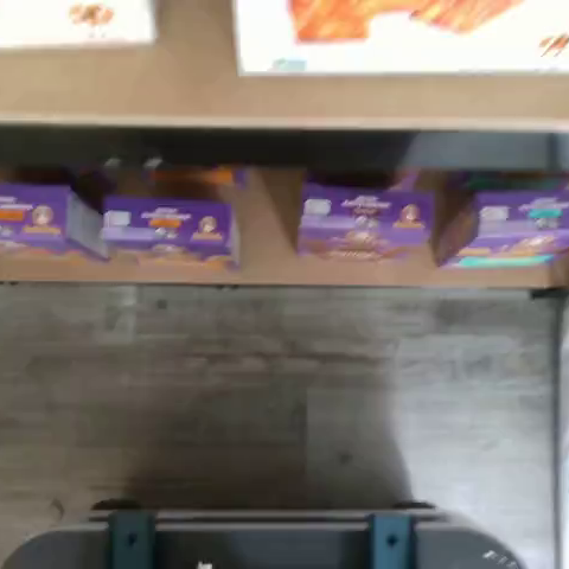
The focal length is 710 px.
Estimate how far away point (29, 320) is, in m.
1.039
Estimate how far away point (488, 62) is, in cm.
28.6
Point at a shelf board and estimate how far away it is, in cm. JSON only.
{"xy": [203, 88], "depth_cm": 30.2}
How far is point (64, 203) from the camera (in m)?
0.759
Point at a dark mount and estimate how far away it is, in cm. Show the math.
Position in the image: (250, 541)
Endpoints: (32, 537), (493, 537)
Size in the image = 493 - 32 = 461 px
Actual size ~ 43.4 cm
Distance from the camera = focal length * actual size / size in the image = 710 * 43.4 / 461 = 66.8 cm
